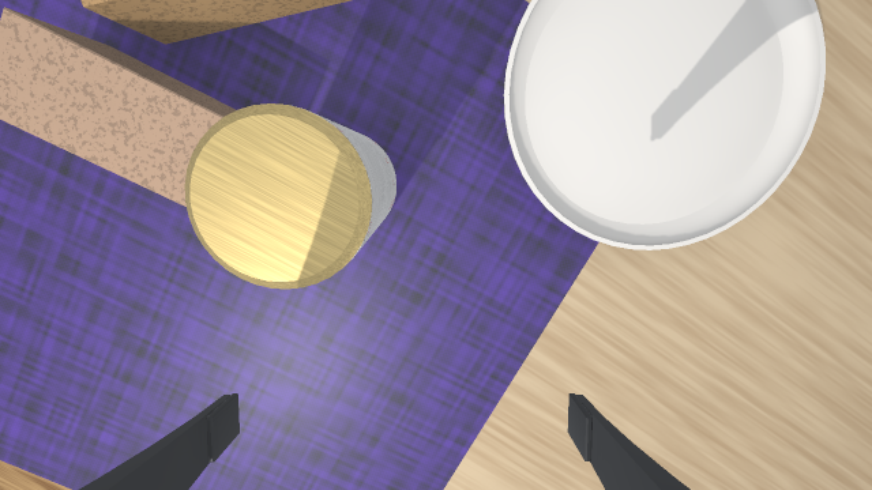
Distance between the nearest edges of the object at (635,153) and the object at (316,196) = 7.2 cm
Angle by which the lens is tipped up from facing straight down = 11 deg
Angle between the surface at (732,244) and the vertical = 90 deg
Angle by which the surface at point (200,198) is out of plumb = 90 deg
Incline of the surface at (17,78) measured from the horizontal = 0 deg
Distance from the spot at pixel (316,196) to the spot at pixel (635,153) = 20.7 cm
